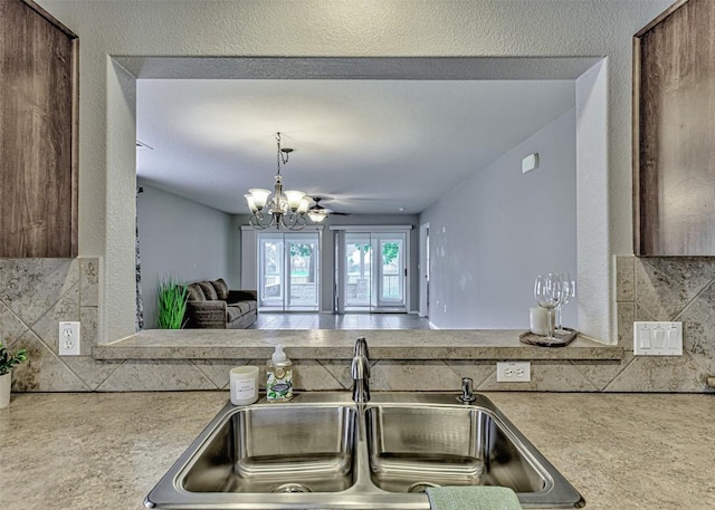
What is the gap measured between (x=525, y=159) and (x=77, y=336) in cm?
347

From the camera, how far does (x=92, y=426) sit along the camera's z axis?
1119 mm

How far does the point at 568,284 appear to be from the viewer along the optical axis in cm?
141

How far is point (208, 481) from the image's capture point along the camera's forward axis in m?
1.02

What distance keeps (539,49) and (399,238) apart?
8300 millimetres

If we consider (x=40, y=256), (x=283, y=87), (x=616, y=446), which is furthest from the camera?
(x=283, y=87)

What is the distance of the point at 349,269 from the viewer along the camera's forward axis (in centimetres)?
970

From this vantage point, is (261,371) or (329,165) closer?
(261,371)

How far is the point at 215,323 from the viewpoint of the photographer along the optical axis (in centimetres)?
599

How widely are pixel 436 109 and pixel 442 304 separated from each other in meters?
4.63

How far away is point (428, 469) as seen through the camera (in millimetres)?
1188

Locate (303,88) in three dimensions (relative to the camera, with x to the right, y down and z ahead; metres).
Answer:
(-0.35, -1.08, 2.54)

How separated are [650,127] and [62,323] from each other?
84.3 inches

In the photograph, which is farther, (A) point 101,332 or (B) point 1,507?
(A) point 101,332

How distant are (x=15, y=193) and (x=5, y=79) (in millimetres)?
330

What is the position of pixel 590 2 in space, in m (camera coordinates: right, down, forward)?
(0.83, -0.90, 1.39)

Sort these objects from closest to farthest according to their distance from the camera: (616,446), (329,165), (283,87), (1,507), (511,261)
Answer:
(1,507) → (616,446) → (283,87) → (511,261) → (329,165)

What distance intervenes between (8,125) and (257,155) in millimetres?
3041

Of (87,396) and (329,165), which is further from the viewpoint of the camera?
(329,165)

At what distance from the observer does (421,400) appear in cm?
128

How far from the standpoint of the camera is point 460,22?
138cm

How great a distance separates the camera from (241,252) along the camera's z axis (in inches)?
386

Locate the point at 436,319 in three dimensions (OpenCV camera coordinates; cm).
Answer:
(154, 126, 763)
